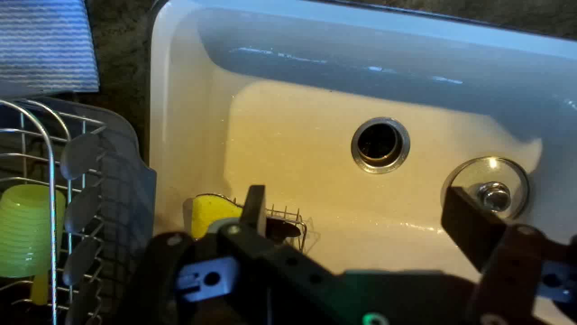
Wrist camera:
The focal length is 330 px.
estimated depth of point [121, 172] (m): 0.42
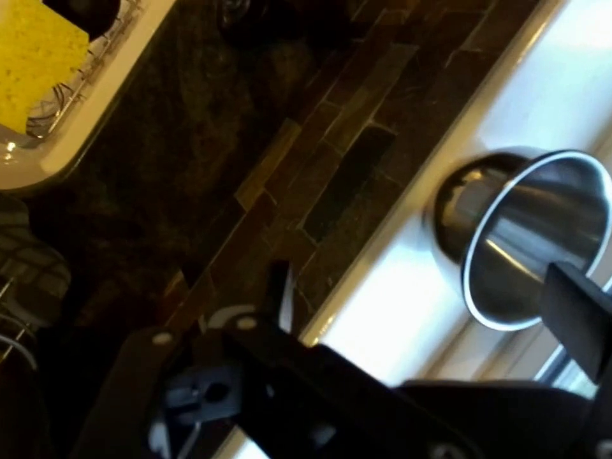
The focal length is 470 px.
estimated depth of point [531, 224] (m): 0.25
